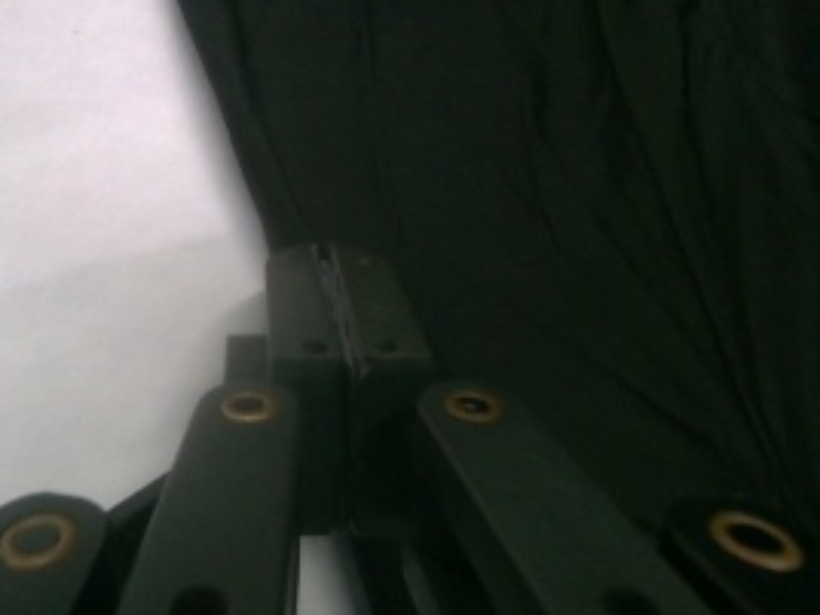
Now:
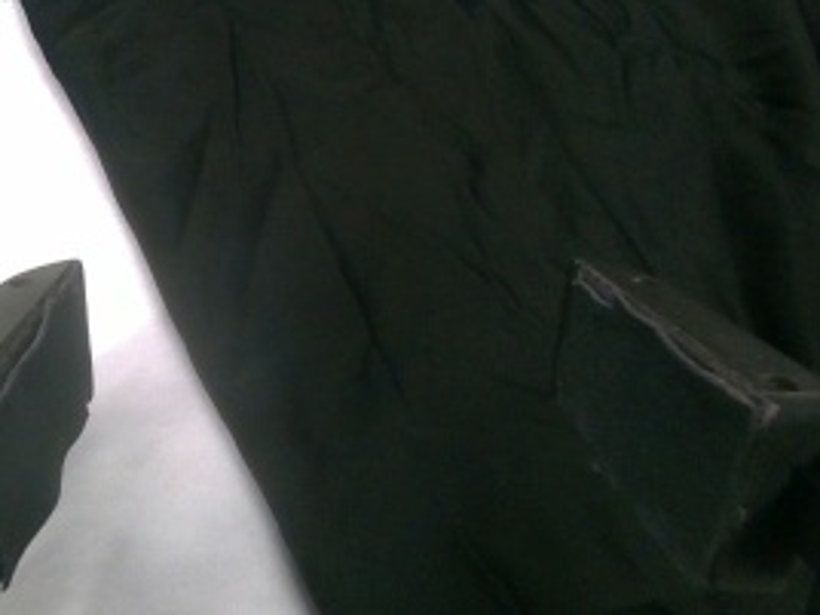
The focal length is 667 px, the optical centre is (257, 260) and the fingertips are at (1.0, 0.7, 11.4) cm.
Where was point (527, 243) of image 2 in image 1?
[574, 183]
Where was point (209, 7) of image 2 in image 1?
out of view
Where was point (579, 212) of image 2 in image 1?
[625, 169]
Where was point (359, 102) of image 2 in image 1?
out of view
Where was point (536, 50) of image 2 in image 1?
[615, 1]
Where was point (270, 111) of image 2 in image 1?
out of view
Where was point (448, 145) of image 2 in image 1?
[519, 64]
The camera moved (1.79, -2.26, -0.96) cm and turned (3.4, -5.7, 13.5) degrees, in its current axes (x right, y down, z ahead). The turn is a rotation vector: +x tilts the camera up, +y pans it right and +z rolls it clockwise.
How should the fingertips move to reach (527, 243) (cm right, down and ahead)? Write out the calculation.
In image 1: (574, 183)
Lens distortion: small
Corrected for the turn = (574, 183) rotated by (-3.4, 5.7, -13.5) degrees = (632, 137)
Disparity in y = 137 - 243 = -106 px
Pixels from centre = 137 - 260 = -123 px
Depth = (focal length * move down - pixels from centre * move ahead) / disparity = (667 * (-2.26) - (-123) * (-0.96)) / (-106) = (-1507.42 - 118.08) / (-106) = -1625.5 / (-106) = 15.3 cm
Right of the camera = (x - centre x) * depth / focal length = (527 - 257) * 15.3 / 667 = 6.2 cm
Down from the camera = (y - centre y) * depth / focal length = (243 - 260) * 15.3 / 667 = -0.4 cm
From the fingertips = (right, down, depth) - fingertips = (6.2, -0.4, 15.3) - (1.0, 0.7, 11.4) = (5.2, -1.1, 3.9) cm
Between the fingers? no
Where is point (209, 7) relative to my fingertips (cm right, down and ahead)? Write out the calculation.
In image 1: out of view, so can't triangulate
Estimated depth ≈ 15.8 cm
Right of the camera = (x - centre x) * depth / focal length = (209 - 257) * 15.8 / 667 = -1.1 cm
Down from the camera = (y - centre y) * depth / focal length = (7 - 260) * 15.8 / 667 = -6.0 cm
From the fingertips = (right, down, depth) - fingertips = (-1.1, -6.0, 15.8) - (1.0, 0.7, 11.4) = (-2.1, -6.7, 4.4) cm
Between the fingers? no
